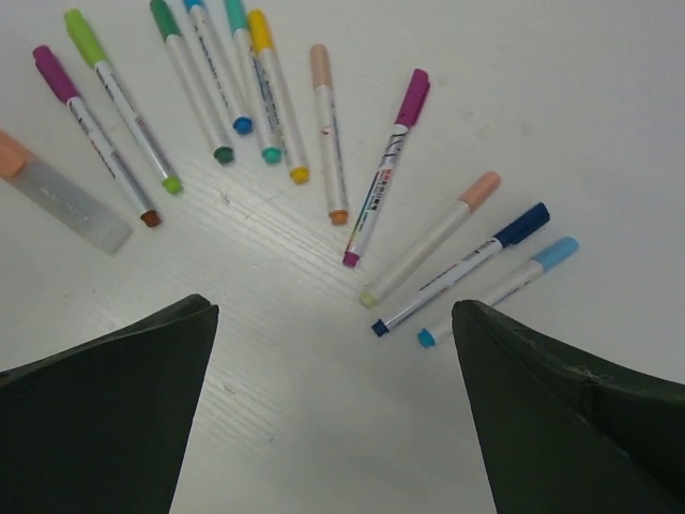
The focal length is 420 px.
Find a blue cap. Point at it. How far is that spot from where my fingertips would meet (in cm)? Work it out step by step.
Where the fingertips would meet: at (332, 306), depth: about 14.9 cm
Blue cap: at (517, 230), depth: about 27.3 cm
Forward = object depth - fingertip depth = 27.3 - 14.9 = 12.4 cm
Right of the fingertips: about 11.8 cm
Down from the fingertips: about -3.4 cm
Straight-line distance = sqrt(forward^2 + right^2 + down^2) = sqrt(12.4^2 + 11.8^2 + (-3.4)^2) = 17.5 cm
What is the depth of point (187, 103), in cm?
28.2
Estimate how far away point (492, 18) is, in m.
0.300
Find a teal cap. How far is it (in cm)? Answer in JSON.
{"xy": [239, 26], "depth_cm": 28.1}
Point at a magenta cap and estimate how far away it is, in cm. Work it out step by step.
Position in the image: (48, 64)
Edges: (37, 48), (70, 99)
Span in pixels = sqrt((70 - 37)^2 + (99 - 48)^2) = 61 px
Physical span: about 4.0 cm
Depth = focal length * physical span / span in pixels = 420 * 4.0 / 61 = 27.5 cm
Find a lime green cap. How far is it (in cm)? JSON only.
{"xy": [81, 34], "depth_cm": 27.4}
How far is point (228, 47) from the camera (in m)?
0.287
